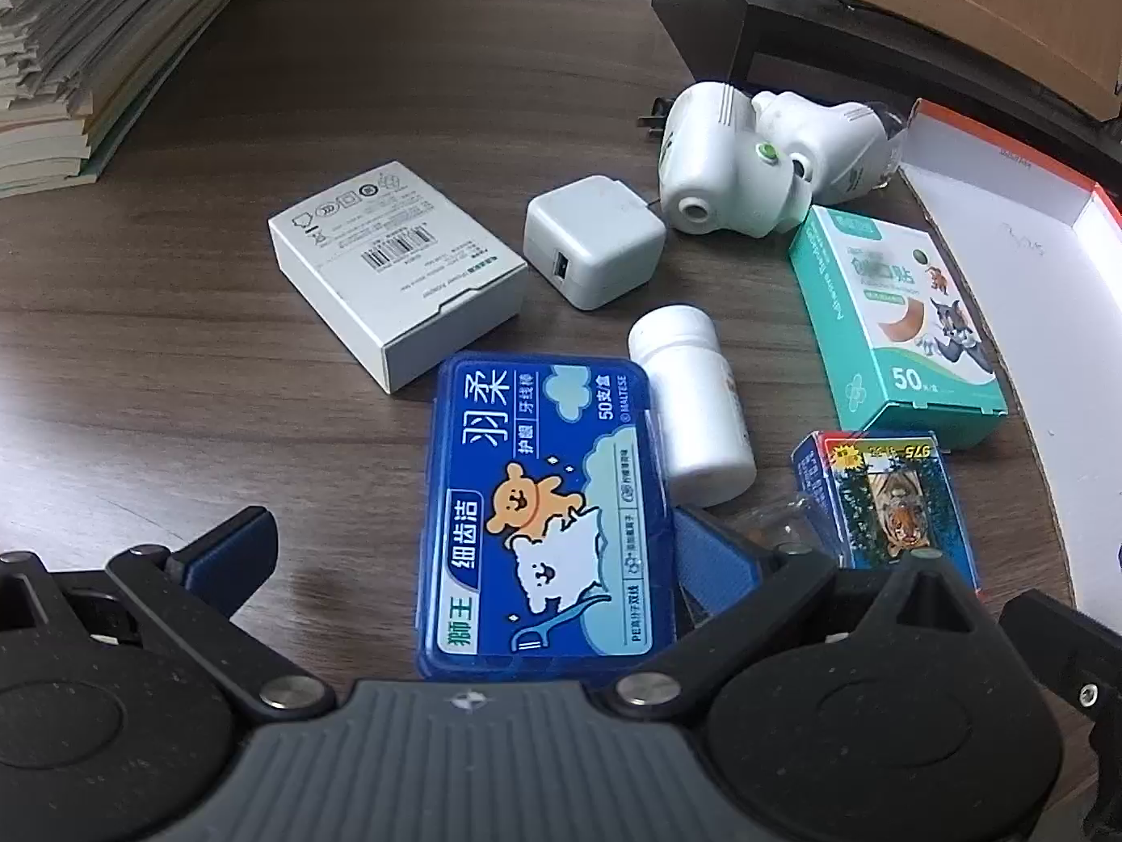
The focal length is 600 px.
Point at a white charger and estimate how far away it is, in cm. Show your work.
Location: (594, 239)
Opposite edges: (547, 192), (639, 284)
Apparent span = √((639 - 547)² + (284 - 192)²) = 130 px
Actual span ≈ 4.8 cm
Distance = focal length × actual span / apparent span = 600 × 4.8 / 130 = 22.2 cm
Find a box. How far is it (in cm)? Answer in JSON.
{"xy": [904, 352], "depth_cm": 17.5}
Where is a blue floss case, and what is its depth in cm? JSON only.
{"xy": [545, 571], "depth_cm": 13.2}
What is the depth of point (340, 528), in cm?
16.9
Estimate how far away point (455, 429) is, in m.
0.15
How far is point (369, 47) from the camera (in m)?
0.34
